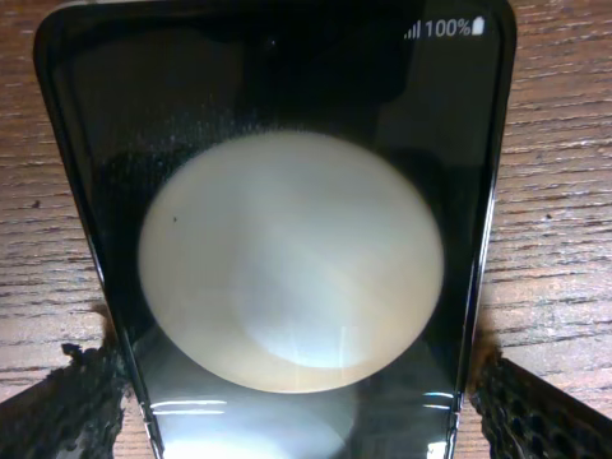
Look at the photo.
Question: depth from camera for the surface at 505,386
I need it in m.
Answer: It's 0.087 metres away.

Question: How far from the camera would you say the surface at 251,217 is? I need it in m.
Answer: Estimated at 0.072 metres.

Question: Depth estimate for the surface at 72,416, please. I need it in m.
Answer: Somewhere near 0.075 metres.

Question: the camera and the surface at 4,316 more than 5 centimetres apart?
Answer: yes

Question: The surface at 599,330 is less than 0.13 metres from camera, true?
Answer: yes

